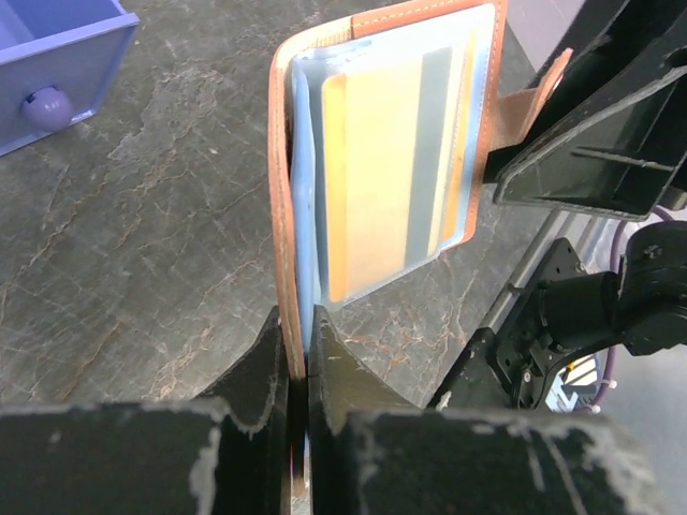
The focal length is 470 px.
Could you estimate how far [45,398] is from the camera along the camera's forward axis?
0.190m

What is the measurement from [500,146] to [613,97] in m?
0.041

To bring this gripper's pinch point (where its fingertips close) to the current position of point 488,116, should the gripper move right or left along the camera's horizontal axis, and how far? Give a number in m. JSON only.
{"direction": "right", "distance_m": 0.067}

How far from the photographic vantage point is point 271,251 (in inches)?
11.15

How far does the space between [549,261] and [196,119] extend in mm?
360

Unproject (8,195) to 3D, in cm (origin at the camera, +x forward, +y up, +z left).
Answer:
(19.9, 2.8, 15.4)

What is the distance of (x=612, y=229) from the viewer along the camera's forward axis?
0.598 metres

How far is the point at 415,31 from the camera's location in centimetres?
13.2

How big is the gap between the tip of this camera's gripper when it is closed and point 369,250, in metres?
0.034

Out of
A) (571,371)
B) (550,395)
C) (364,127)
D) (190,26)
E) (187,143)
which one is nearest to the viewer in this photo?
(364,127)

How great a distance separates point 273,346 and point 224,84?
235mm

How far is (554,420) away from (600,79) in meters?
0.208

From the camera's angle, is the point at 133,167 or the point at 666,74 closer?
the point at 666,74

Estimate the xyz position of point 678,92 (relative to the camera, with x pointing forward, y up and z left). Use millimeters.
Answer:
(190, 64, -130)

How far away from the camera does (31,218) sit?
0.667 feet

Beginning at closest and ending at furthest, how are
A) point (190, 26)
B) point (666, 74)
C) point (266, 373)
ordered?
1. point (266, 373)
2. point (666, 74)
3. point (190, 26)

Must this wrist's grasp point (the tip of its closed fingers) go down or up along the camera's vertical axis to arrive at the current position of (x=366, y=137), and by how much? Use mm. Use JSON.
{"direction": "up", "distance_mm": 54}

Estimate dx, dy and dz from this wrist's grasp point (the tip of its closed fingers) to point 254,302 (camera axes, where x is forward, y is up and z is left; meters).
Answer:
(0.118, -0.007, 0.038)

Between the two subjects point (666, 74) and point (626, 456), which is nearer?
point (626, 456)

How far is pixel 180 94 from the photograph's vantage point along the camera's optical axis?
0.268 meters

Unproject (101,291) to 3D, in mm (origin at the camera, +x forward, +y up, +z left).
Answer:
(215, -16, 117)

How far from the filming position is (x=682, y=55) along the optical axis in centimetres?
17.7

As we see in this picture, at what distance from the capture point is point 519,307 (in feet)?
1.391

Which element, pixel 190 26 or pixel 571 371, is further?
pixel 571 371

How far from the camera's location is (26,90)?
0.170 m

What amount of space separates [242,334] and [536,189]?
0.539 feet
